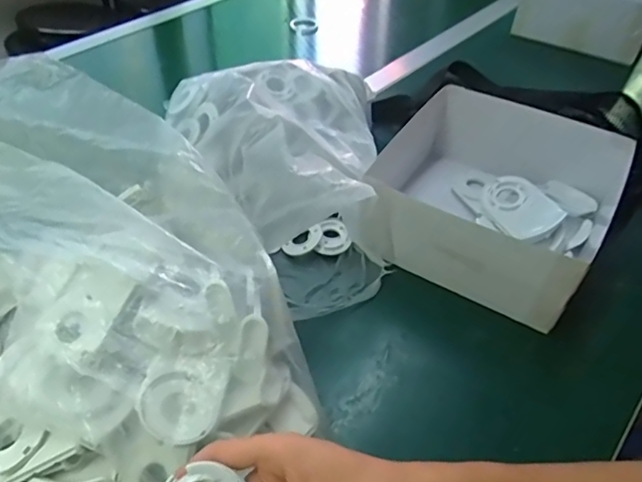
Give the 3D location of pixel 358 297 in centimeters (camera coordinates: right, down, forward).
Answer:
(3.5, 5.4, 48.2)

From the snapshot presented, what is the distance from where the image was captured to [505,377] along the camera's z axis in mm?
446

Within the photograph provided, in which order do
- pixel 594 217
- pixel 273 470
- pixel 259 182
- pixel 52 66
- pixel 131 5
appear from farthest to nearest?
pixel 131 5, pixel 52 66, pixel 594 217, pixel 259 182, pixel 273 470

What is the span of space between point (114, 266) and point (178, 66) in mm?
2180

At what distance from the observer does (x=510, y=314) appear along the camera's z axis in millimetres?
476

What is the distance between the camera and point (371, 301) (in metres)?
0.481

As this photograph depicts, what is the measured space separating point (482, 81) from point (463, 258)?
1.457ft

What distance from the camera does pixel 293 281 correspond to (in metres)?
0.497

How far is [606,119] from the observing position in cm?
67.0

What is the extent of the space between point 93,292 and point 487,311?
347 millimetres

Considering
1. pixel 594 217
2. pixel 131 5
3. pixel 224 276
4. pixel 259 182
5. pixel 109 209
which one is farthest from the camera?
pixel 131 5

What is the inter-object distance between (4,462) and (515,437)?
0.373 meters

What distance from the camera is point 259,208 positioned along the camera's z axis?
46.5 cm

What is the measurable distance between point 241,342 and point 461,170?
0.375 meters

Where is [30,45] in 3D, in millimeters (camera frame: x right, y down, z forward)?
(-894, -601, 1518)

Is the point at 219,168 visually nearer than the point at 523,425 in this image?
No

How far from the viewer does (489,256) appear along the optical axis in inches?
17.69

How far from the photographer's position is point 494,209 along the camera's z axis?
1.745ft

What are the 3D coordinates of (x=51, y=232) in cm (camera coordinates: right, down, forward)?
(-20.9, -0.6, 38.4)

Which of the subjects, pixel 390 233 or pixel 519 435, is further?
pixel 390 233

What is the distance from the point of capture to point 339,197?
0.434 m

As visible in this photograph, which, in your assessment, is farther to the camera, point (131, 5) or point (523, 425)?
point (131, 5)

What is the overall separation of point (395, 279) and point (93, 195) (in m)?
0.287
